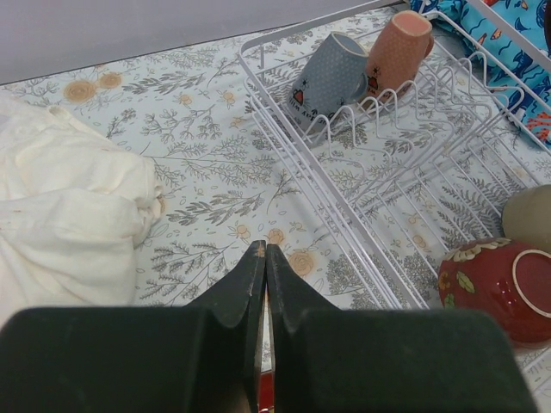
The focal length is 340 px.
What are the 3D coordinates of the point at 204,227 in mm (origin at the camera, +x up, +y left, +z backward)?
(-20, 71, -375)

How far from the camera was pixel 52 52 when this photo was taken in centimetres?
44.2

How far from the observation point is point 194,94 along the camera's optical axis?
45.3 centimetres

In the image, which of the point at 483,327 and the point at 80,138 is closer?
the point at 483,327

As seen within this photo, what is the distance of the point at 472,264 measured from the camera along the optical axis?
310 millimetres

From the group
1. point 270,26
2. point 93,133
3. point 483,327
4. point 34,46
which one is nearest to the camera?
point 483,327

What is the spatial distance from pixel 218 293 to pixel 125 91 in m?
0.44

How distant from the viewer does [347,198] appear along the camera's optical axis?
1.318ft

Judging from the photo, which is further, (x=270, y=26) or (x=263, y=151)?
(x=270, y=26)

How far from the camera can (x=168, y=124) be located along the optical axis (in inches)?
16.89

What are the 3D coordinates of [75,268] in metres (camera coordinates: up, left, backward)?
(-0.053, 0.174, -0.302)

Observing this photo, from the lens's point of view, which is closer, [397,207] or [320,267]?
[320,267]

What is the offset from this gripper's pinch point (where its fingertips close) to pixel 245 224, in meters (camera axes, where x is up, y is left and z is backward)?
(0.002, 0.024, -0.231)

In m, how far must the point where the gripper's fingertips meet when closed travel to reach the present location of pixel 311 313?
0.12

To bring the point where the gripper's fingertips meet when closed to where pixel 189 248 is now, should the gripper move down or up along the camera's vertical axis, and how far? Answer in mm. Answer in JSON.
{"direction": "down", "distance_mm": 24}

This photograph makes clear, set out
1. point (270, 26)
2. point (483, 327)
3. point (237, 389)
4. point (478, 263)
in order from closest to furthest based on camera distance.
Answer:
point (483, 327) → point (237, 389) → point (478, 263) → point (270, 26)

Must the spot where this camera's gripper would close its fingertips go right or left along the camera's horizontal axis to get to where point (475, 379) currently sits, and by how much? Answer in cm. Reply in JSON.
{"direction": "right", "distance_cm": 1.9}

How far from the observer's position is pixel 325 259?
0.37 m

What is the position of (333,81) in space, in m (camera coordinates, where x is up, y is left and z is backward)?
(0.137, -0.069, -0.360)

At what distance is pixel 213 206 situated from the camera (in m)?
0.39

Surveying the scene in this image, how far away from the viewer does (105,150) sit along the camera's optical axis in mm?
357

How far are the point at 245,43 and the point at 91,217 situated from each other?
0.23 m

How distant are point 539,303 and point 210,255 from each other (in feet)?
0.99

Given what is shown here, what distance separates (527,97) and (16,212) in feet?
2.06

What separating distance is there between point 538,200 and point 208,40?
487 millimetres

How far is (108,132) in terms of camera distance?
41.8 cm

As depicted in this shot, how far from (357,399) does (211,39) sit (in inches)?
22.55
